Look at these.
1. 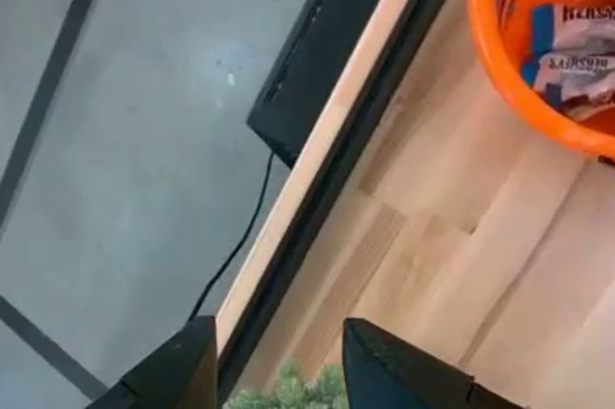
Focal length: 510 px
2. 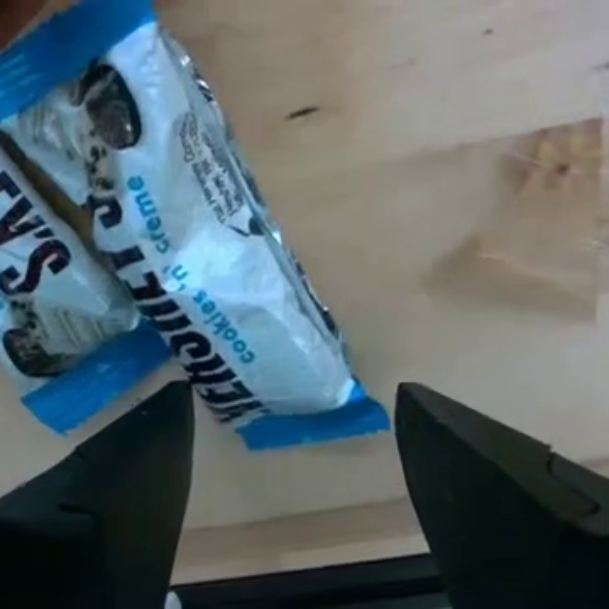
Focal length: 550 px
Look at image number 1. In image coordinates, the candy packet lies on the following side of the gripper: right.
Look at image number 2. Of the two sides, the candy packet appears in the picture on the left.
